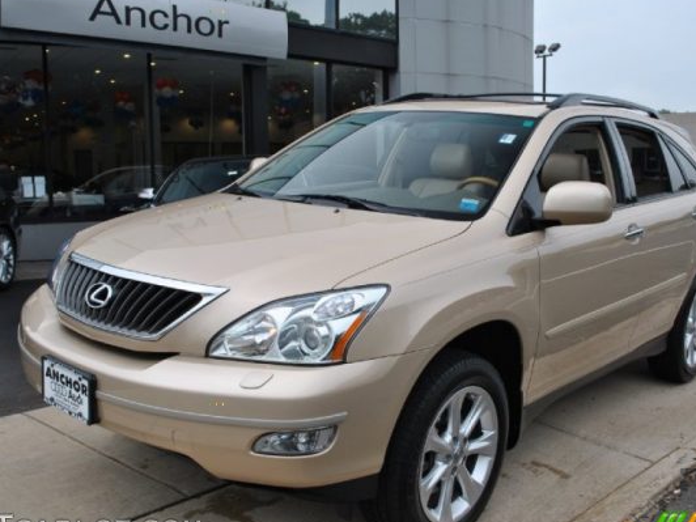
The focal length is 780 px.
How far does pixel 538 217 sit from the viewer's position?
345 cm

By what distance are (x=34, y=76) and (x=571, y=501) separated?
10.6m

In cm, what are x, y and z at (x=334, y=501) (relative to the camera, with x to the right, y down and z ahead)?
(-5, 83, 268)

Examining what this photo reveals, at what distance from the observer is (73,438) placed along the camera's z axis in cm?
402

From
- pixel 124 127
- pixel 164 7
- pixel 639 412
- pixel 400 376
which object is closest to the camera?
pixel 400 376

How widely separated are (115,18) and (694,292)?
800 cm

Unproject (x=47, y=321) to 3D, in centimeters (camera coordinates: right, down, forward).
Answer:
(-125, 25, 327)

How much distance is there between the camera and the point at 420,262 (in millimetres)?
2868

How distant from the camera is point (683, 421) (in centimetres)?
447

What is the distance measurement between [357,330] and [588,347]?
171 cm

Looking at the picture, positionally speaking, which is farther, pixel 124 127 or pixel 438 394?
pixel 124 127

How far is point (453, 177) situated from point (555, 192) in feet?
1.76

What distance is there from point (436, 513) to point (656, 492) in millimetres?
1192

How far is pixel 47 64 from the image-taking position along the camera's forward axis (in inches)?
446

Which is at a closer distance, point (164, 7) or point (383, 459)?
point (383, 459)

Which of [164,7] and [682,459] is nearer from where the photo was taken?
[682,459]

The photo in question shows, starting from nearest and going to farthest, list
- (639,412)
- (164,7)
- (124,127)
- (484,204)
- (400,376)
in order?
(400,376) → (484,204) → (639,412) → (164,7) → (124,127)

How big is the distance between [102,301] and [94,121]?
32.4 ft

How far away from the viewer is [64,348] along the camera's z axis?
9.93 ft

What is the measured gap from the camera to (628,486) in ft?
11.8

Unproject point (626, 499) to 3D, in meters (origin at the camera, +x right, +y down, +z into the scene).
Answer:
(1.25, 1.07, 3.47)

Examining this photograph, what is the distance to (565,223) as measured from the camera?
335cm

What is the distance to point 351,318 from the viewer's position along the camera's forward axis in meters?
2.60
